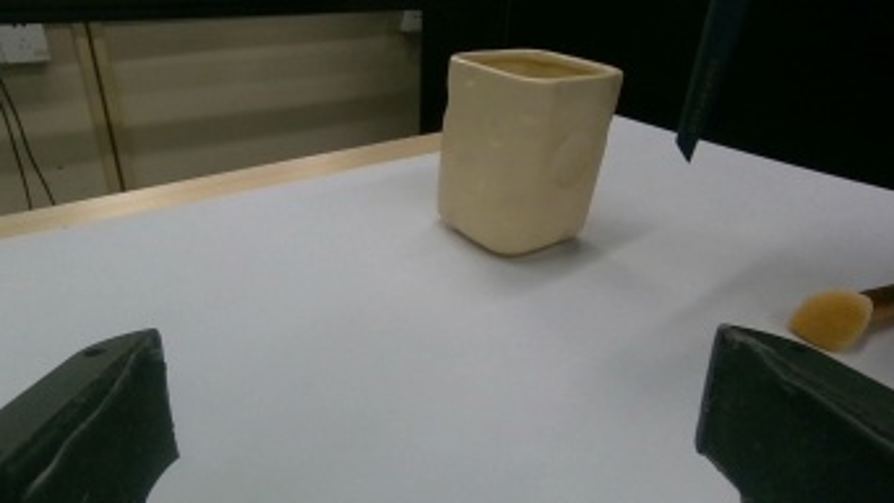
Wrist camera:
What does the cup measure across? 0.100 m
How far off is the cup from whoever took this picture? 0.313 m
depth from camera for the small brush 0.283 m
